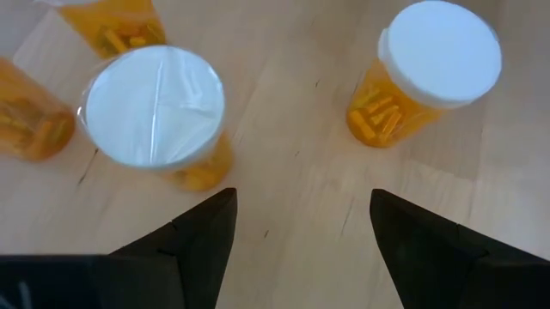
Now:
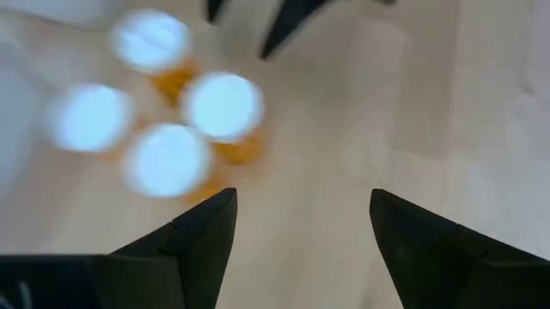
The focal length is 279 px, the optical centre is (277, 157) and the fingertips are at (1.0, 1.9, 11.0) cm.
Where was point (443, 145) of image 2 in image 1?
[480, 164]
